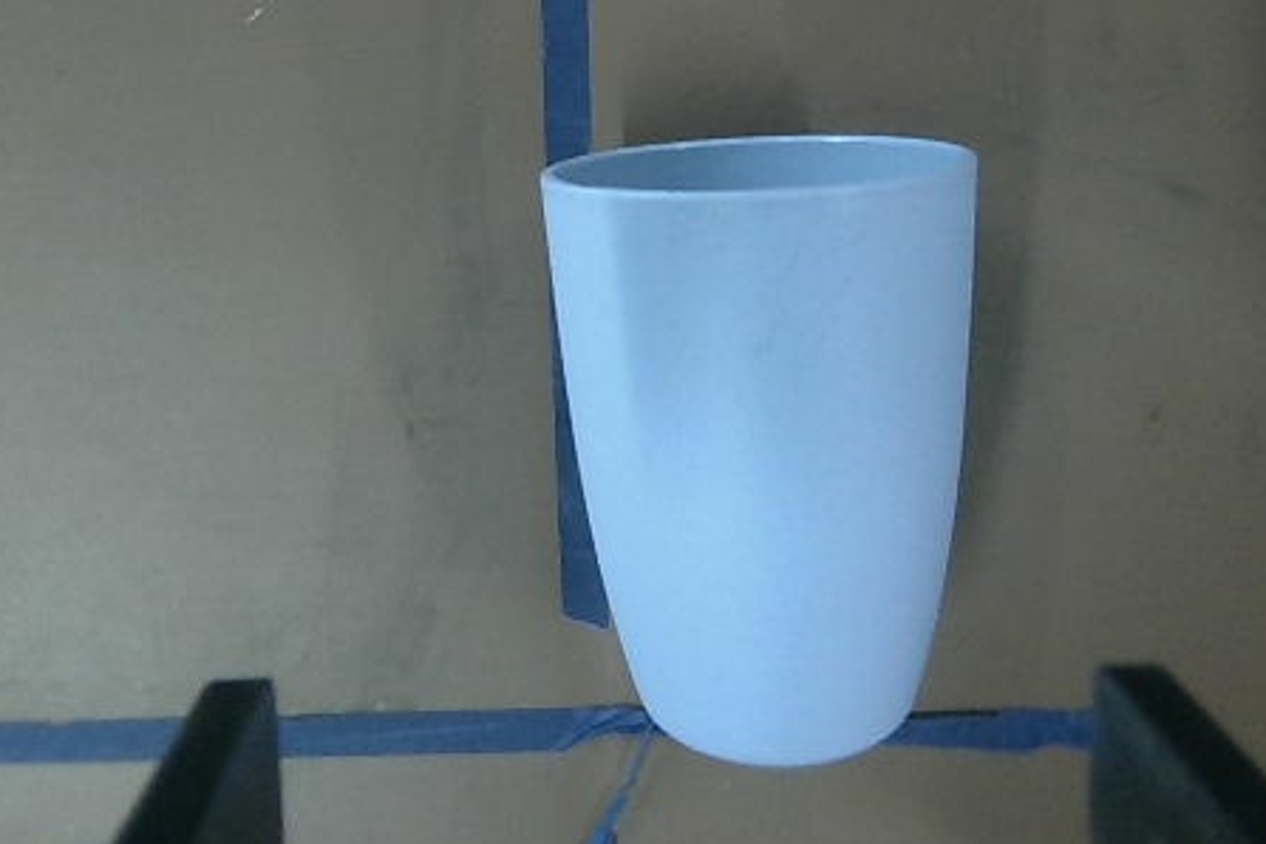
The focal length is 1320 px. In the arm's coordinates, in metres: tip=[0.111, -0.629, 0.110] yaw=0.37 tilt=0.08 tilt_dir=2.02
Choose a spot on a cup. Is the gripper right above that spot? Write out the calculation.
Cup: at (757, 293)
Where the gripper would land: (654, 555)
Offset right in the image ~ 0.016 m
Offset up in the image ~ 0.046 m
Image right, in the arm's axes = (cos(yaw), sin(yaw)) = (cos(0.37), sin(0.37)) = (0.932, 0.362)
Image up, in the arm's axes = (-sin(yaw), cos(yaw)) = (-0.362, 0.932)
Move = offset right * image right + offset up * image up = 0.016 * (0.932, 0.362) + 0.046 * (-0.362, 0.932) = (-0.002, 0.049) m
Target = tip + move = (0.111, -0.629) + (-0.002, 0.049) = (0.109, -0.580) m
Length of the move = sqrt((-0.002)**2 + 0.049**2) = 0.049 m
Lined up (within 0.02 m)? 0.049 >= 0.02, so no
